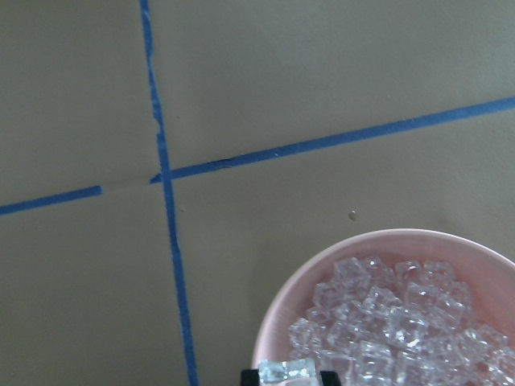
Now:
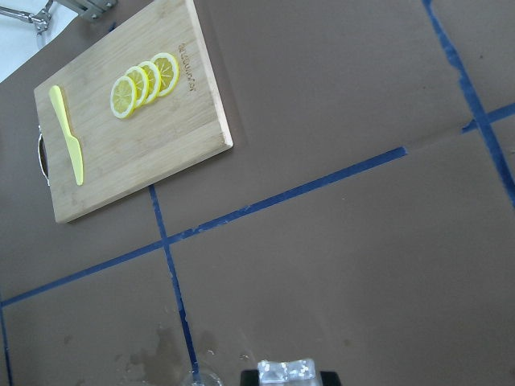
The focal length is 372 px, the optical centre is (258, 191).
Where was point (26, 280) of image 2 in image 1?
out of view
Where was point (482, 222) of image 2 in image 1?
[146, 270]
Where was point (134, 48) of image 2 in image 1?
out of view
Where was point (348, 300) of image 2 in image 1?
[22, 330]
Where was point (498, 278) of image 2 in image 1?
[147, 325]
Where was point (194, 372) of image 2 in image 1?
out of view
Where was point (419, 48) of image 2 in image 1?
[133, 95]
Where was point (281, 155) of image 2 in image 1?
out of view
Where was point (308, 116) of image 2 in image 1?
[27, 135]
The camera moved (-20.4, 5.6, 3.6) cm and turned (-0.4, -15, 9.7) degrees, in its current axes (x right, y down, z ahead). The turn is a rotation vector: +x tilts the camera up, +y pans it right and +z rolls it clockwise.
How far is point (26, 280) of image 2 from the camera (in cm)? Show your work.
Match in image 1: out of view, so can't triangulate
Estimated depth: about 63.5 cm
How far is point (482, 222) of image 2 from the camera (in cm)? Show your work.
Match in image 1: (146, 270)
Lens distortion: small
With the camera's turn undone = (146, 270) rotated by (0.4, 15, -9.7) degrees = (260, 273)
Disparity in x = 260 - 482 = -222 px
Pixels from centre = 260 - 258 = 2 px
Depth = (focal length * move right - pixels from centre * move ahead) / disparity = (372 * (-20.4) - 2 * 3.6) / (-222) = (-7588.8 - 7.2) / (-222) = -7596 / (-222) = 34.2 cm
